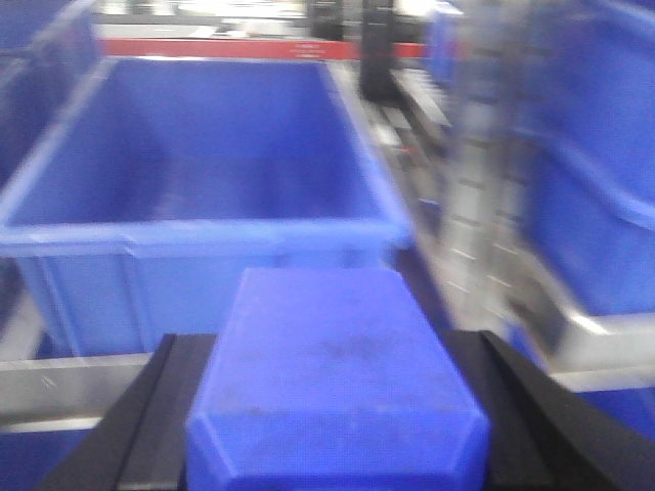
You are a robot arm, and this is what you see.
- What's the camera's distance to the spot at pixel 47,350? (Unit: mm) Roughly is fine.
= 535
- Depth of the spot at pixel 385,231 from the viewer? (Unit: mm) Roughly is fine.
= 451
- What is the depth value of the spot at pixel 289,378? (Unit: mm) Roughly is fine.
= 77
- Give me the depth of the spot at pixel 587,45. (Unit: mm) Roughly is fine.
= 569
- Along the viewing direction, how far away is the spot at pixel 331,386? (Unit: mm) Roughly is fine.
= 76
- In three-dimensional space, how far apart are the spot at pixel 331,386 and the spot at pixel 289,378? (Unit: mm) Roughly is fine.
= 6
- What is the depth value of the spot at pixel 25,337? (Unit: mm) Roughly is fine.
= 540
